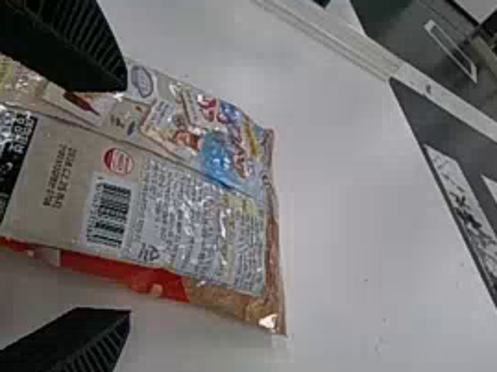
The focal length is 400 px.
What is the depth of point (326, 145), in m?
0.453
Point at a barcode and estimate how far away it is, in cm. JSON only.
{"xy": [109, 211], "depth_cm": 19.2}
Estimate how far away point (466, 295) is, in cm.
43.8
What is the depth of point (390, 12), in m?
5.570
